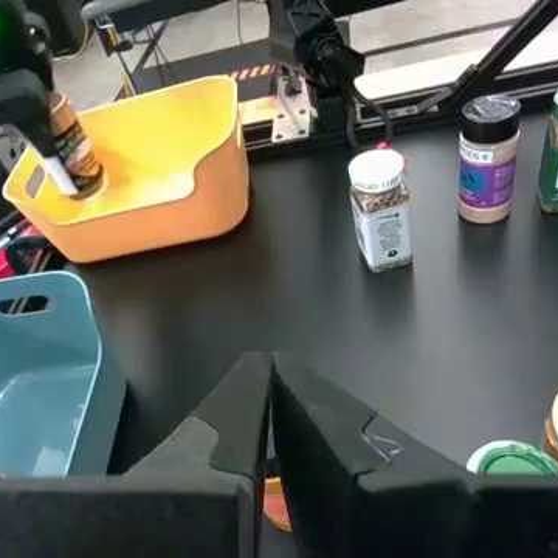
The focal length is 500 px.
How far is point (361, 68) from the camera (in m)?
0.594
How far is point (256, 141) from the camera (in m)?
0.687
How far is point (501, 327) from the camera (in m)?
0.405
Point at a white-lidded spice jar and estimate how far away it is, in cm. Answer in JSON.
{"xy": [378, 188], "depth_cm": 41.3}
